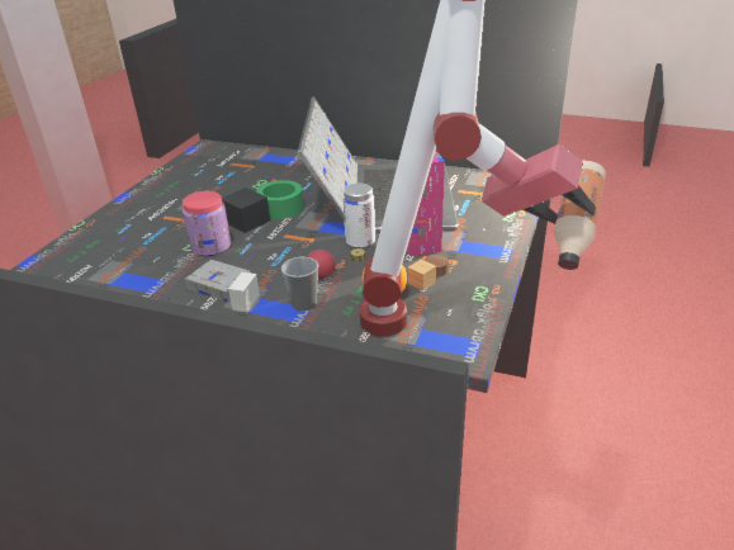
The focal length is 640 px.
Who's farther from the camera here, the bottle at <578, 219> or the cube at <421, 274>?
I think the cube.

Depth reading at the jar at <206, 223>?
1.29m or so.

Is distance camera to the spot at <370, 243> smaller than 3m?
Yes

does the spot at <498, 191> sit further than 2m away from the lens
No

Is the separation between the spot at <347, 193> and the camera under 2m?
Yes

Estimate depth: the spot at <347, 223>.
About 1.31m.

